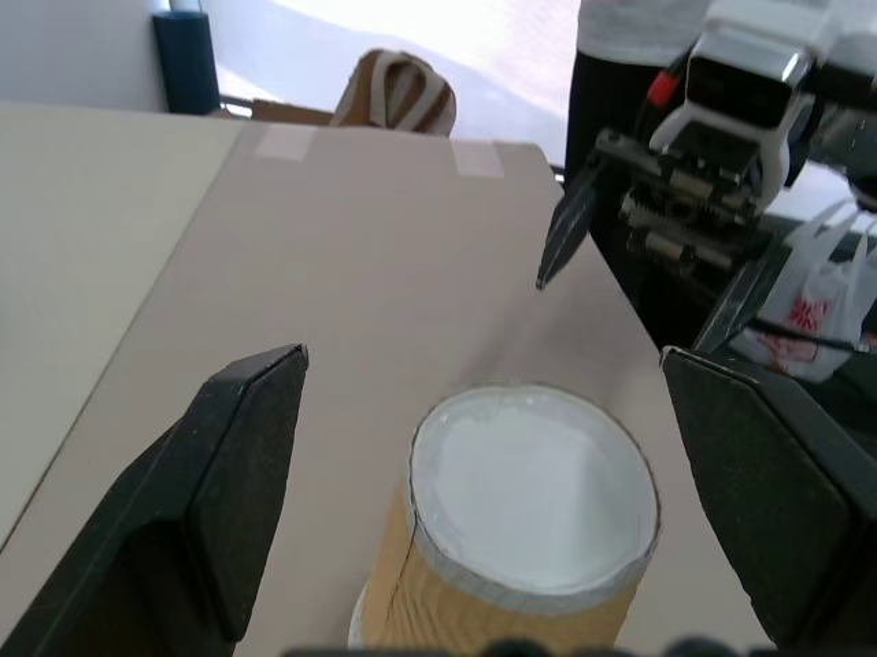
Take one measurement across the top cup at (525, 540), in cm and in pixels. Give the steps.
Physical size ≈ 5.0 cm
Opposite edges: (404, 500), (640, 579)
Size in pixels = √((640 − 404)² + (579 − 500)²) = 249 px
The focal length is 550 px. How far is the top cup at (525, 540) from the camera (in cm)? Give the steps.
Depth = focal length × physical size / size in pixels = 550 × 5.0 / 249 = 11.0 cm
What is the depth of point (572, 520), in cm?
11.0
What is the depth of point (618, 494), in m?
0.113
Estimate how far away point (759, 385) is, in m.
0.077
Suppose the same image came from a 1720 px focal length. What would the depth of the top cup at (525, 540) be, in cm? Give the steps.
Depth = focal length × physical size / size in pixels = 1720 × 5.0 / 249 = 34.5 cm
